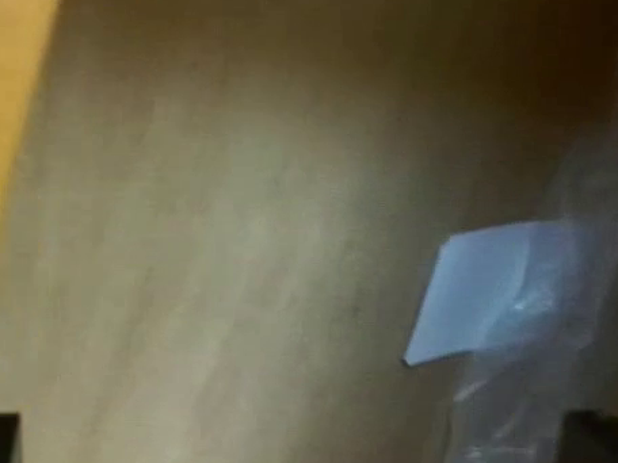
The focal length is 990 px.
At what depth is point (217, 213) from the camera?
1.100 feet

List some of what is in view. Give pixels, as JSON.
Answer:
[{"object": "crumpled clear plastic wrapper", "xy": [578, 266]}]

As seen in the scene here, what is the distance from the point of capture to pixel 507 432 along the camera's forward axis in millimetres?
466

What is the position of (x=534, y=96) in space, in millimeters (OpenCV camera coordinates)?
(80, -49, 399)

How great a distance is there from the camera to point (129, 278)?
0.324 meters

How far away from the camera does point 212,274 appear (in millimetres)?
346

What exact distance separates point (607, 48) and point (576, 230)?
0.236 ft

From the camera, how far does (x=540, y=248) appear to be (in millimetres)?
440

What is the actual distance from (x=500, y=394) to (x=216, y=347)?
15.6cm

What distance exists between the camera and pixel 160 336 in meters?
0.344

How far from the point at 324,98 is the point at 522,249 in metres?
0.138

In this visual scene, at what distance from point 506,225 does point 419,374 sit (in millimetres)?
72

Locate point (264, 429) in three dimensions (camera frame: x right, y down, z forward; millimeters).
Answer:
(-18, 80, 400)

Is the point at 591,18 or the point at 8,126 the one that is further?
the point at 591,18

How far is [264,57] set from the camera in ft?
1.048

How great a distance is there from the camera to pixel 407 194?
386 millimetres
